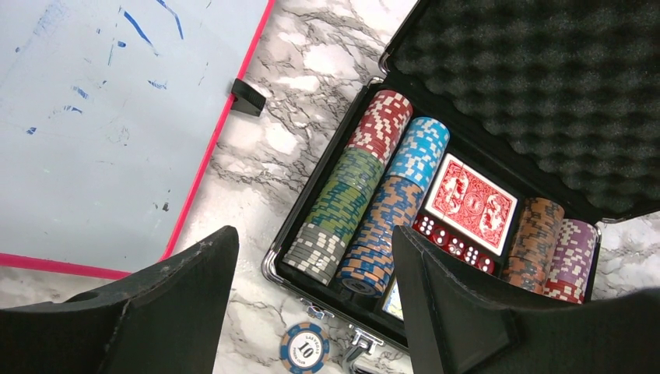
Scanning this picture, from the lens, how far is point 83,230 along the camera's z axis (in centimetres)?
19.0

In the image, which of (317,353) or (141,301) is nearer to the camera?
(141,301)

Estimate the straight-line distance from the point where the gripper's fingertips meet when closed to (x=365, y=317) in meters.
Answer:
0.134

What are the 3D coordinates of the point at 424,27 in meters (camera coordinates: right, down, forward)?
(0.076, -0.135, 0.277)

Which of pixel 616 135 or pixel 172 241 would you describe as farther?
pixel 616 135

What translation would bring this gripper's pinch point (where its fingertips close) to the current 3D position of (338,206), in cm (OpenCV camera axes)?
(1.1, -0.7, 11.1)

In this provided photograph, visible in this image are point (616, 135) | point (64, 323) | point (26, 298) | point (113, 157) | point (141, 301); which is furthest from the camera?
point (616, 135)

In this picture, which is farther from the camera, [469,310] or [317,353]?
[317,353]

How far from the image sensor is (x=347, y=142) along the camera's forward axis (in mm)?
295

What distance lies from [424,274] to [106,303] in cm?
8.0

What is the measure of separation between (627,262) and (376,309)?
1.141 feet

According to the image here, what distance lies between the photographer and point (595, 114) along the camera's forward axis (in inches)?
10.99

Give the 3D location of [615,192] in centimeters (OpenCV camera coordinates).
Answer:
(28.0, 0.2, 33.0)

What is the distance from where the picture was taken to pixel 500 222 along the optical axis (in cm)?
32.9

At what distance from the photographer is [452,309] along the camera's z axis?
80 mm

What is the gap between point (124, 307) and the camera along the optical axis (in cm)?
6.4

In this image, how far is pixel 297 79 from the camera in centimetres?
32.8

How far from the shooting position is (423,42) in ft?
0.946

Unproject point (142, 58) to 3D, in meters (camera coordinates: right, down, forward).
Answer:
(-0.118, -0.082, 0.206)

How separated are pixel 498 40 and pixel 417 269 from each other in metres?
0.236

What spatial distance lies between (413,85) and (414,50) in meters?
0.032

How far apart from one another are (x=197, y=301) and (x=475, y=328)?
0.250 ft

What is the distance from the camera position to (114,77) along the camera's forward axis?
0.634ft

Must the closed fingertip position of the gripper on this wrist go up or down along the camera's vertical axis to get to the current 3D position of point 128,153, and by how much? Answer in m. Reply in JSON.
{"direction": "up", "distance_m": 0.042}

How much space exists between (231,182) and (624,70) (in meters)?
0.315

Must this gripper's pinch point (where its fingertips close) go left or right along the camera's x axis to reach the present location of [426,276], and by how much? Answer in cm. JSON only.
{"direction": "right", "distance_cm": 3.5}

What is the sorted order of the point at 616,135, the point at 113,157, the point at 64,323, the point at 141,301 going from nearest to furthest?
the point at 64,323, the point at 141,301, the point at 113,157, the point at 616,135
